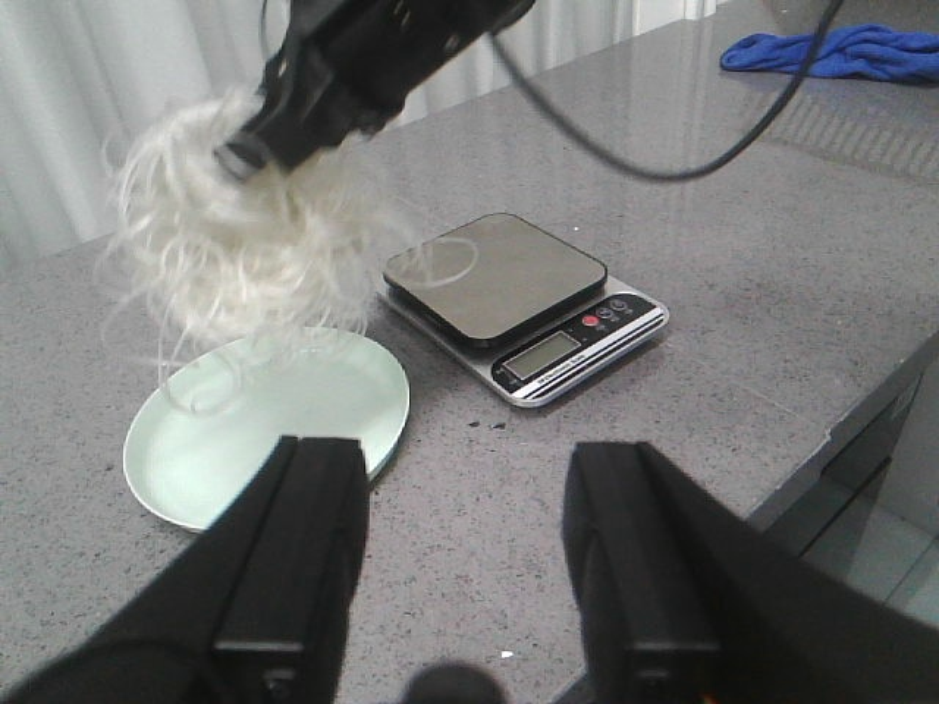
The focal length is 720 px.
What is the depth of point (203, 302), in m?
0.367
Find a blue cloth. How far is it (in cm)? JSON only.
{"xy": [875, 52], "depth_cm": 88.4}
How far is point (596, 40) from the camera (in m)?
1.087
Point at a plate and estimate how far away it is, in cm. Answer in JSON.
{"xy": [200, 439], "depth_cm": 48.0}
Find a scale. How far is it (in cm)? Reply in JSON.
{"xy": [533, 314], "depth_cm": 51.0}
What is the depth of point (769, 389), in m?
0.479
